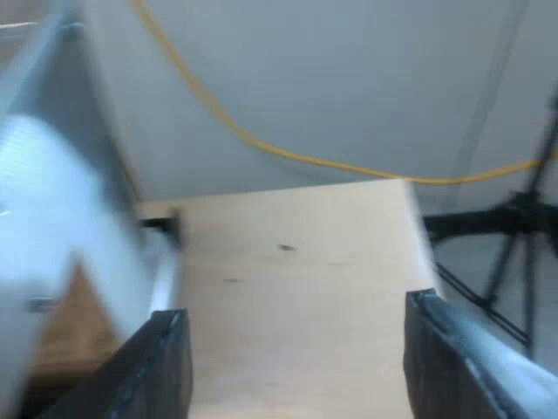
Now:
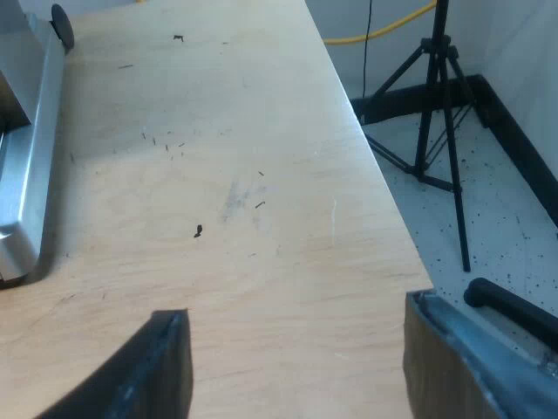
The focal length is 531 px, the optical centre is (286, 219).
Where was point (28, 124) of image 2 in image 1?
hidden
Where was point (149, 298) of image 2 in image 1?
out of view
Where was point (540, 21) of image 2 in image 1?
out of view
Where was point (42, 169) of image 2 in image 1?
out of view
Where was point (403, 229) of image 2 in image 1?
out of view
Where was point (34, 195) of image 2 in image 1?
out of view
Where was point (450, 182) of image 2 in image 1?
[519, 322]
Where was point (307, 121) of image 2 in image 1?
hidden
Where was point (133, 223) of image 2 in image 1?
out of view
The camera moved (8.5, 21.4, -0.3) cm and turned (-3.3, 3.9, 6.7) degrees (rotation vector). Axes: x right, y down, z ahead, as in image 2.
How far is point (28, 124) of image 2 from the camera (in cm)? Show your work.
In image 1: hidden, so can't triangulate
Estimated depth ~ 46.0 cm
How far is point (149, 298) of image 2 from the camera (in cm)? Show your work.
In image 1: out of view, so can't triangulate
Estimated depth ~ 39.9 cm
